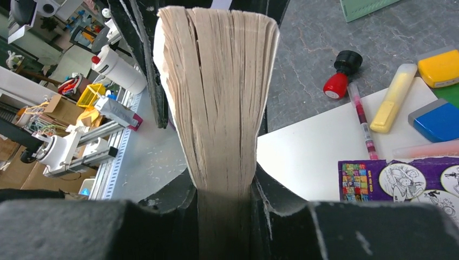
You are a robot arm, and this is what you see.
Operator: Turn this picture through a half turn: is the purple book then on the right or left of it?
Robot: Left
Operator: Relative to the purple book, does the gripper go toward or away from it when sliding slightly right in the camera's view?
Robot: Toward
